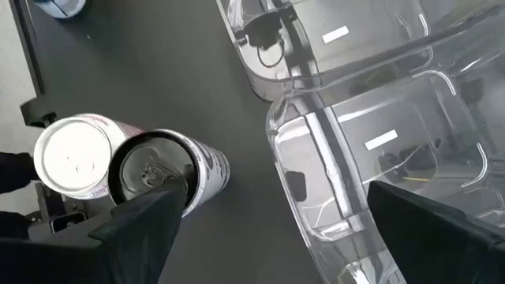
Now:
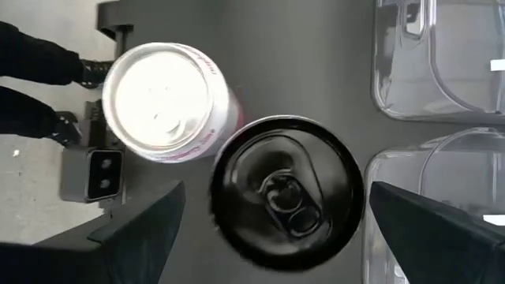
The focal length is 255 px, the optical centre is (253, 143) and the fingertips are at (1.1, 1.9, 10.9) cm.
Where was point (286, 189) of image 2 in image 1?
[153, 173]
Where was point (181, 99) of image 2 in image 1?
[90, 150]
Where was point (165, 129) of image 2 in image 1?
[86, 173]
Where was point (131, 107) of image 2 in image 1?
[59, 168]
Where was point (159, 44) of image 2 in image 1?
[63, 120]
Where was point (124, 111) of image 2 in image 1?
[54, 172]
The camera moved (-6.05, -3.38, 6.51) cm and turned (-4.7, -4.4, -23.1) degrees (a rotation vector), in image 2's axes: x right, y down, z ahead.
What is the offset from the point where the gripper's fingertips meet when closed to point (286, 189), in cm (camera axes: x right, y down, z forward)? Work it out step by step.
In image 1: (153, 173)
Lens distortion: small
Corrected for the turn = (153, 173) rotated by (4.7, 4.4, 23.1) degrees = (175, 115)
Parallax in x = 175 - 286 = -111 px
Pixels from centre = 175 - 253 = -78 px
Depth = (focal length * move right - pixels from centre * move ahead) / parallax = (255 * (-6.05) - (-78) * 6.51) / (-111) = (-1542.75 - (-507.78)) / (-111) = -1034.97 / (-111) = 9.3 cm
Right of the camera = (x - centre x) * depth / focal length = (286 - 253) * 9.3 / 255 = 1.2 cm
Down from the camera = (y - centre y) * depth / focal length = (189 - 143) * 9.3 / 255 = 1.7 cm
Offset = (right, down, depth) - fingertips = (1.2, 1.7, 9.3) - (1.1, 1.9, 10.9) = (0.1, -0.2, -1.6) cm
Would the fingertips close on that exact spot? yes
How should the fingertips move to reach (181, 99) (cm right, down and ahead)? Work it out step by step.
In image 1: (90, 150)
Lens distortion: small
Corrected for the turn = (90, 150) rotated by (4.7, 4.4, 23.1) degrees = (128, 71)
Parallax in x = 128 - 181 = -53 px
Pixels from centre = 128 - 253 = -125 px
Depth = (focal length * move right - pixels from centre * move ahead) / parallax = (255 * (-6.05) - (-125) * 6.51) / (-53) = (-1542.75 - (-813.75)) / (-53) = -729 / (-53) = 13.8 cm
Right of the camera = (x - centre x) * depth / focal length = (181 - 253) * 13.8 / 255 = -3.9 cm
Down from the camera = (y - centre y) * depth / focal length = (99 - 143) * 13.8 / 255 = -2.4 cm
Offset = (right, down, depth) - fingertips = (-3.9, -2.4, 13.8) - (1.1, 1.9, 10.9) = (-5.0, -4.3, 2.9) cm
Would the fingertips close on that exact spot? no
